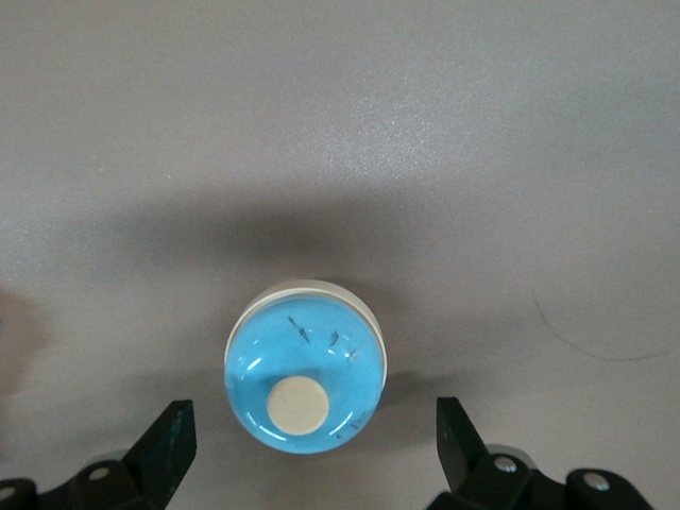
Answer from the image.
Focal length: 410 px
From the camera's point of view, how much farther is the spot at (430, 413) than the spot at (313, 441) (mm)? A rough figure will do. 33
Of the spot at (107, 180) and the spot at (291, 424), which one is farther from the camera? spot at (107, 180)
Distance of the spot at (358, 79) from the lens (mm)? A rough figure will do. 154
Can you tell how far the spot at (231, 227) is from the camera (mm)? A rough figure will do. 164
distance from camera to the spot at (452, 234) (mm)? A rough figure will do. 164
How far is the spot at (291, 424) to the spot at (107, 180) (mm)? A rough figure will do. 116
Estimate, in the real 3D scene, the distance from the spot at (358, 79) to the spot at (430, 413). Use mm. A rough figure will do. 140
